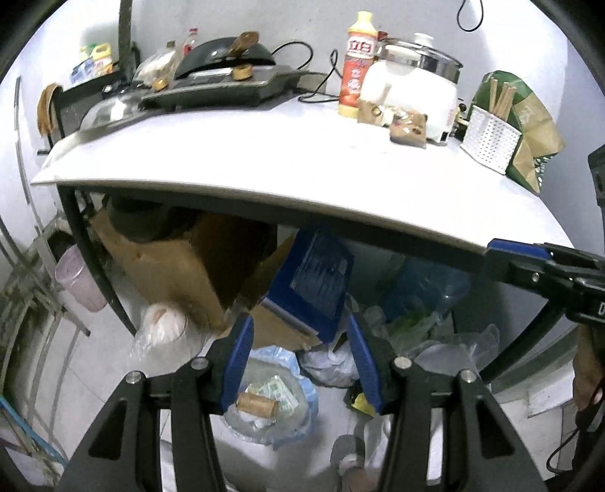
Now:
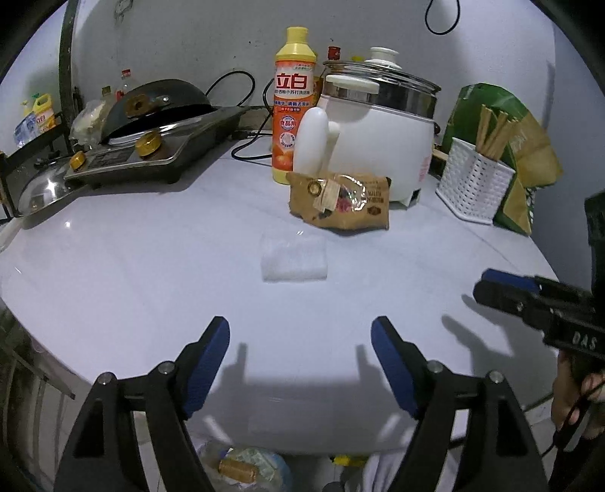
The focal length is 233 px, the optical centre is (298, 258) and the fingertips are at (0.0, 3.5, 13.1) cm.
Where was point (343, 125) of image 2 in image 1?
[395, 77]
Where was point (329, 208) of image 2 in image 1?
[386, 123]
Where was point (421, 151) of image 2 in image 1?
[448, 104]
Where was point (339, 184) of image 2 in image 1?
[393, 111]
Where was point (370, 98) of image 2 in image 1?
[413, 63]
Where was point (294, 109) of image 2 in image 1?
[361, 64]
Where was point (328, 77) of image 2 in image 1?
[386, 46]
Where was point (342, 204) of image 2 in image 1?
[395, 122]
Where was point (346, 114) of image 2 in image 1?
[398, 71]
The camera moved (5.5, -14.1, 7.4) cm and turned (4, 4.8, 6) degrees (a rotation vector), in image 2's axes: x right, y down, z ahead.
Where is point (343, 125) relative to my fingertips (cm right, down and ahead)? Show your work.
Match in image 1: (395, 77)
Lens distortion: too large to triangulate
Depth ≈ 23.8 cm
Right of the camera ≈ 5.3 cm
Down from the camera ≈ -15.6 cm
From the fingertips = (right, down, depth) - fingertips = (5.3, -15.6, 23.8) - (0.0, 3.5, 13.1) = (5.3, -19.1, 10.7) cm
If I closed now, would that point be between the fingertips? no
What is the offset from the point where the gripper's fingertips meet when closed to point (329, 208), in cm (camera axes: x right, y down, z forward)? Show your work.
Match in image 1: (386, 123)
Lens distortion: too large to triangulate
Depth ≈ 24.1 cm
Right of the camera = (x - centre x) · depth / focal length = (329 - 298) · 24.1 / 233 = 3.2 cm
Down from the camera = (y - centre y) · depth / focal length = (208 - 258) · 24.1 / 233 = -5.2 cm
From the fingertips = (right, down, depth) - fingertips = (3.2, -5.2, 24.1) - (0.0, 3.5, 13.1) = (3.2, -8.7, 11.0) cm
If I closed now, would that point be between the fingertips? no
